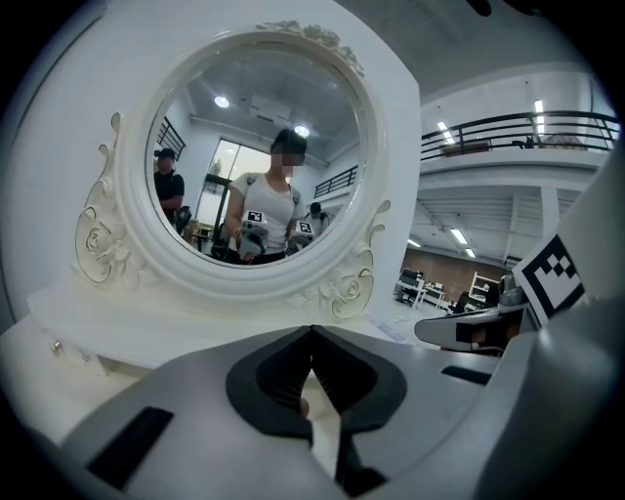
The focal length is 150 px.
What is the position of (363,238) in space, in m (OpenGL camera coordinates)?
(0.108, 0.027, -0.293)

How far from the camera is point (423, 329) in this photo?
0.128 metres

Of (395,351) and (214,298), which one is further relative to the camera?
(214,298)

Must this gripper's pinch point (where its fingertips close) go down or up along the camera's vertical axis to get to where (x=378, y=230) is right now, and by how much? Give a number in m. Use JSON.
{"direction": "up", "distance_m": 0.097}

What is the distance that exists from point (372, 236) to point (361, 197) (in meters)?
0.087

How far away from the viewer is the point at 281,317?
0.236 meters

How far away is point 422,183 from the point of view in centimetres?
200.7

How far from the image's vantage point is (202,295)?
19.2cm

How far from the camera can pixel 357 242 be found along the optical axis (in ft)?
0.965

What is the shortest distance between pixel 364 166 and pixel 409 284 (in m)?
5.282

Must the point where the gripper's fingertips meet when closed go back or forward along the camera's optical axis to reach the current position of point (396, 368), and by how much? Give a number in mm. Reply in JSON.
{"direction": "back", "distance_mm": 60}

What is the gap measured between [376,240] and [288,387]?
0.929 ft

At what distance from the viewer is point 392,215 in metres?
0.298

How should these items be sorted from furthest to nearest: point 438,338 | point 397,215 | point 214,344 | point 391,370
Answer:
point 397,215 → point 214,344 → point 438,338 → point 391,370

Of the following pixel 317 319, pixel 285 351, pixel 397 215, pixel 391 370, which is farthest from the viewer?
pixel 397 215

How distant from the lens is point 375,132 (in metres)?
0.273

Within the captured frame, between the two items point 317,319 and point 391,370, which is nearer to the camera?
point 391,370

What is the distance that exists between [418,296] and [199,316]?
18.387 ft

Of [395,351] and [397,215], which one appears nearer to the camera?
[395,351]

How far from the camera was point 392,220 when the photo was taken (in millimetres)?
300

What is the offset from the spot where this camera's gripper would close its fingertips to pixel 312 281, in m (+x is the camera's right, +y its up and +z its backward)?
(-0.007, 0.000, -0.150)

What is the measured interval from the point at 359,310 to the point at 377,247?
140mm

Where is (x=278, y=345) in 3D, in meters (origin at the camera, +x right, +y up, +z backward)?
(-0.018, -0.053, -0.075)

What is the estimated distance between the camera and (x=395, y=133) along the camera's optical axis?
0.894ft

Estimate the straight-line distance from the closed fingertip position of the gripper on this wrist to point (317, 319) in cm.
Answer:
15.9

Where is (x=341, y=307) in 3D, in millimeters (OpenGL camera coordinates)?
(58, -107, -273)

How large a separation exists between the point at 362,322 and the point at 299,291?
0.551ft
